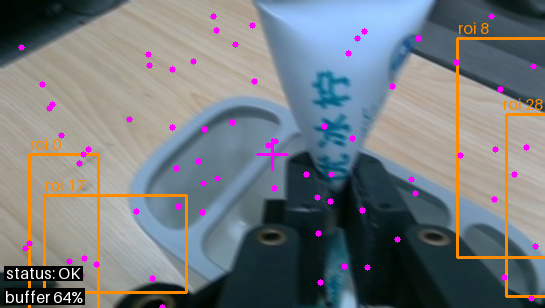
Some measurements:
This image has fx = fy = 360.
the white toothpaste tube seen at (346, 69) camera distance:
7.3 cm.
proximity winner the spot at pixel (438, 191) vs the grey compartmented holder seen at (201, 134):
The spot at pixel (438, 191).
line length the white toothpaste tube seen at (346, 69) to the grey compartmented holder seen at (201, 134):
10.0 cm.
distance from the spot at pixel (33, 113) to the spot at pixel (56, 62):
6.4 cm.
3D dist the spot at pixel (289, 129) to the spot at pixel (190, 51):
23.9 cm.
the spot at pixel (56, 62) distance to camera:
34.8 cm.
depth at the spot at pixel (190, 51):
35.8 cm.
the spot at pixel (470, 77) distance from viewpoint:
122.6 cm.
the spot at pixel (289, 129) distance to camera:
15.5 cm.
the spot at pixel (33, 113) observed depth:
31.1 cm.
